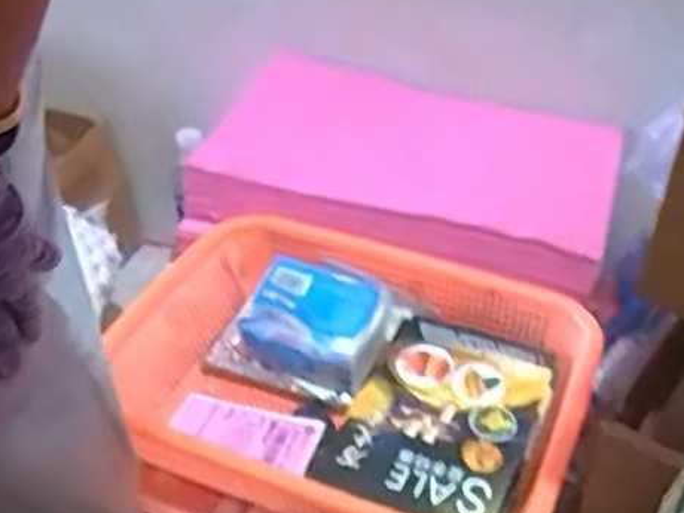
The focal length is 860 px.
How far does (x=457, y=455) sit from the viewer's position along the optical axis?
0.644m

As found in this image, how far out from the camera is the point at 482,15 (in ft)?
3.893

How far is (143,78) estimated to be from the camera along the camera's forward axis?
1093mm

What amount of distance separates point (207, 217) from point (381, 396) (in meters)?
0.296

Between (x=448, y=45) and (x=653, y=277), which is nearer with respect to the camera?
(x=653, y=277)

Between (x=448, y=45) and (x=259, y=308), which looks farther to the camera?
(x=448, y=45)

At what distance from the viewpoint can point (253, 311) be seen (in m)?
0.775

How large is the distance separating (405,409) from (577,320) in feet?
0.566

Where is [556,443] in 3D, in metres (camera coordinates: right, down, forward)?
(0.155, 0.135, 0.608)

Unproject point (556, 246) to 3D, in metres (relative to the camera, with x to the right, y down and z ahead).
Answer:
(0.197, -0.010, 0.777)

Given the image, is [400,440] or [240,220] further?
[240,220]

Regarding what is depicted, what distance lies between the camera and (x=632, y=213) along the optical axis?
2.983 ft

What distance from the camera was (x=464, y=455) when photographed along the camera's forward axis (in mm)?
644

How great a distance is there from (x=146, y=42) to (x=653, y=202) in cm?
62.0

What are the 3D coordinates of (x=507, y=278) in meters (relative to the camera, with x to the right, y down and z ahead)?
(0.153, 0.021, 0.781)

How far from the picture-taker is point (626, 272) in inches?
36.30

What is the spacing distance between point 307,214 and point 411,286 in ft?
0.417

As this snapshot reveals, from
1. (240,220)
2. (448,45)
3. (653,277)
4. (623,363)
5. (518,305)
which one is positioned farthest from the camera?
(448,45)

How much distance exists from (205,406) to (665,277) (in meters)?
0.457

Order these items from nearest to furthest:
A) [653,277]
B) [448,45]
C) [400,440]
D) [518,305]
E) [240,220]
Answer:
[653,277] < [400,440] < [518,305] < [240,220] < [448,45]

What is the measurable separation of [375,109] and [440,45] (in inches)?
10.88

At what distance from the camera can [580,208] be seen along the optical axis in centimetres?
80.5

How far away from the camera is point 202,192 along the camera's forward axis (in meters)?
0.846
